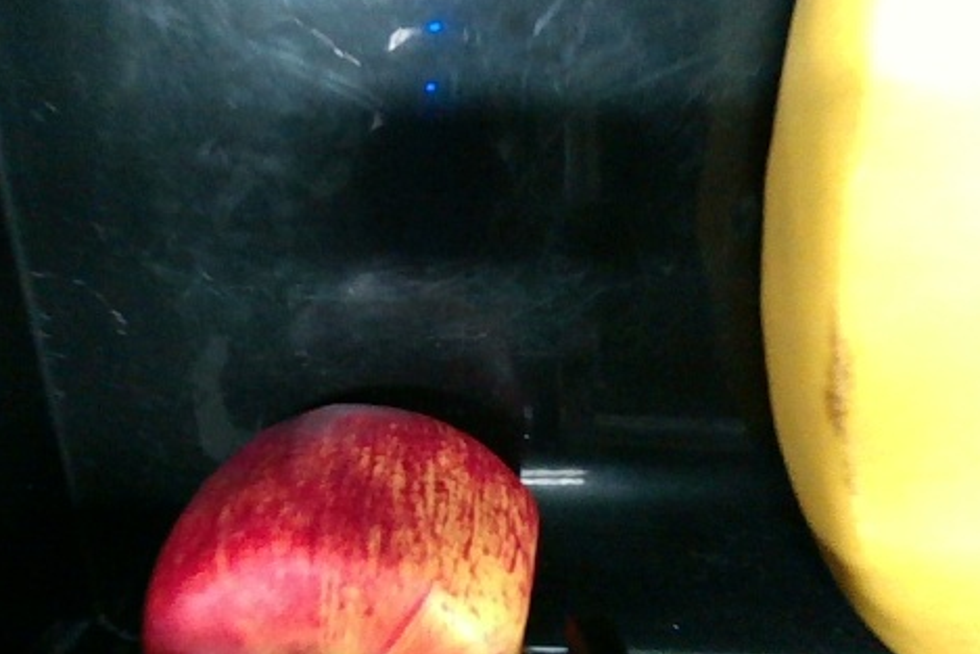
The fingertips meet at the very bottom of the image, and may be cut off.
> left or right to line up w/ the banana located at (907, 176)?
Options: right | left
right
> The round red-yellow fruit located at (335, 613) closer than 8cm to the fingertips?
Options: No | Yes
Yes
